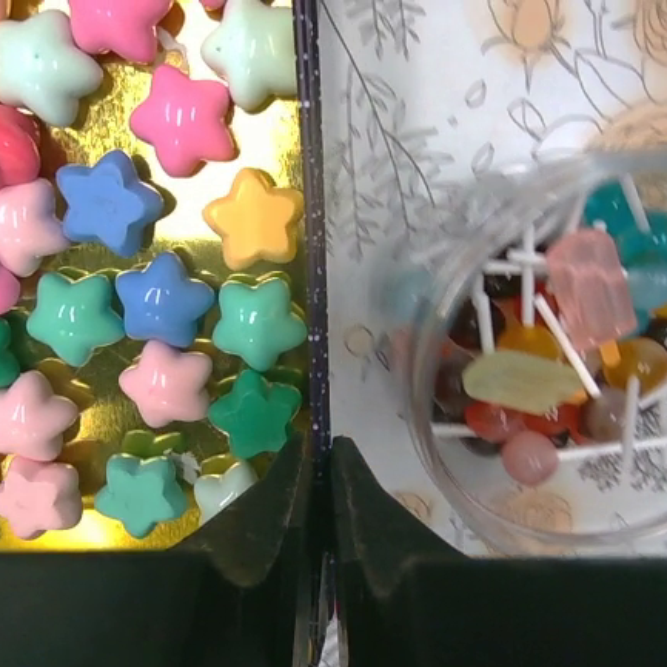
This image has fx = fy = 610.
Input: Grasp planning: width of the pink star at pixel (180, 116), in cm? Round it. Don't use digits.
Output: Two centimetres.
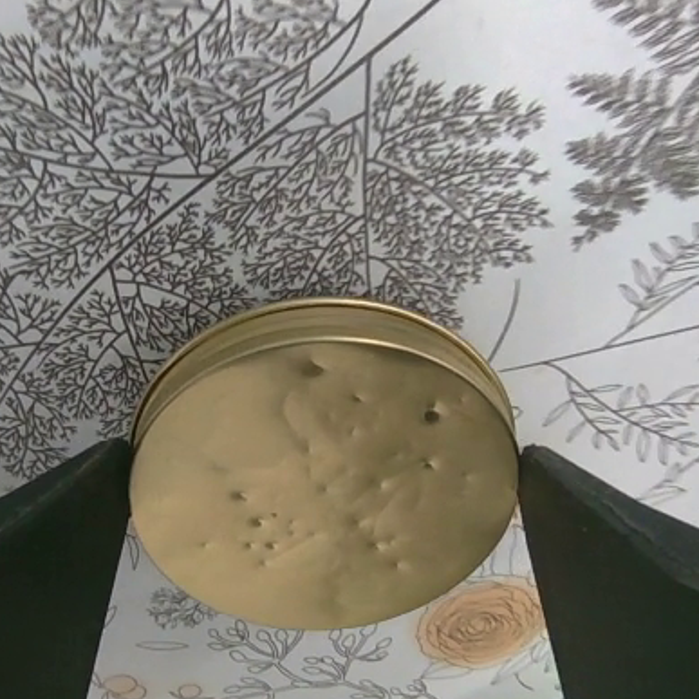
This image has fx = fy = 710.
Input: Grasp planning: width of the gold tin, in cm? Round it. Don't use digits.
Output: Eight centimetres.
